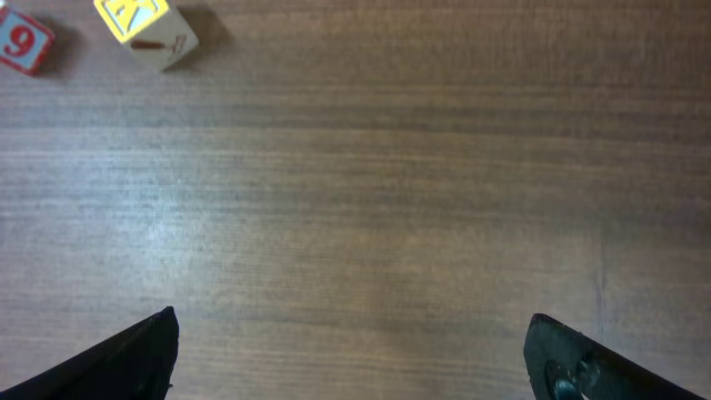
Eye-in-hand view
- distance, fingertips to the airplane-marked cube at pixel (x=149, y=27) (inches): 6.8
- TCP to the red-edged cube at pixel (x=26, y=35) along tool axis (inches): 5.5
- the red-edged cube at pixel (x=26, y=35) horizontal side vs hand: left
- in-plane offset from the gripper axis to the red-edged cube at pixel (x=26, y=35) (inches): left: 7.0, then up: 2.8
